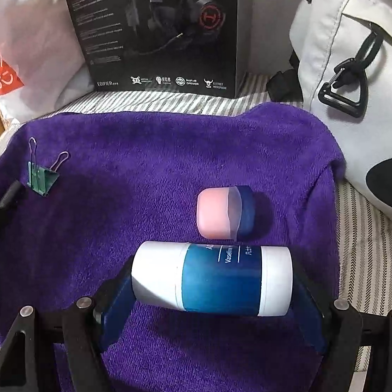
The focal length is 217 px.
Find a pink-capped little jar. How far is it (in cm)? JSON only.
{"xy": [225, 215], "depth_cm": 12.7}
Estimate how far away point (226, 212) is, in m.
0.127
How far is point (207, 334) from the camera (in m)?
0.108
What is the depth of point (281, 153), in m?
0.146
